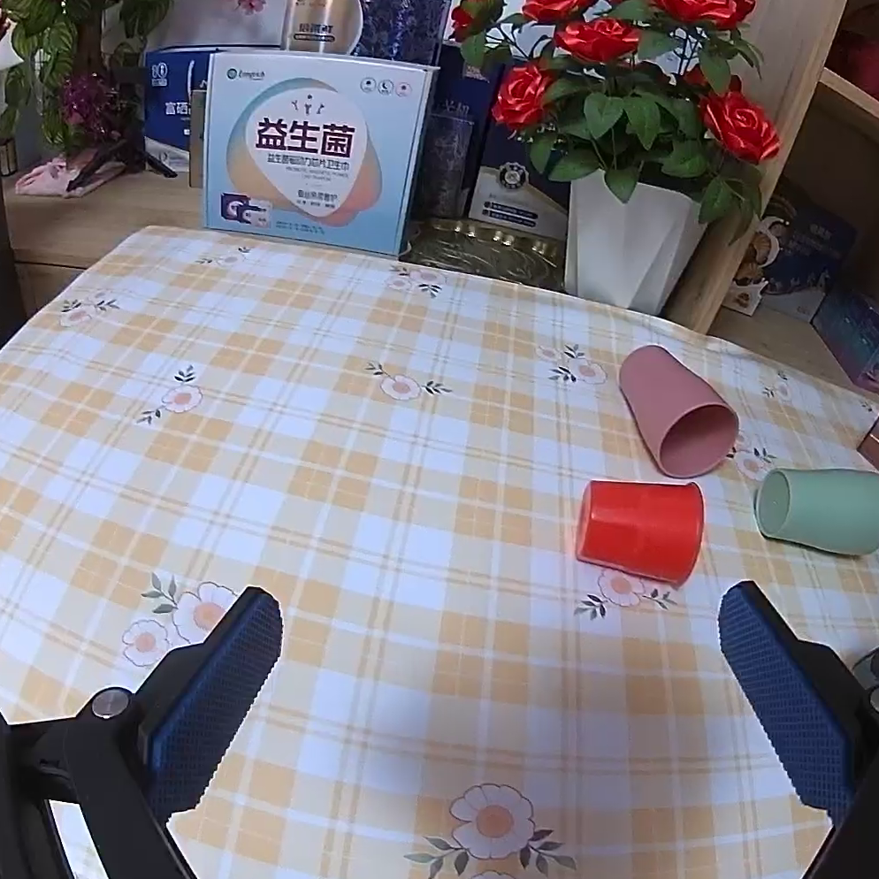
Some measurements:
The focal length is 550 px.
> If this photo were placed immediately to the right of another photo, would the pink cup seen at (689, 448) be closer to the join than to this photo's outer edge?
No
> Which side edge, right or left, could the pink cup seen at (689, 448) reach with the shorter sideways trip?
Right
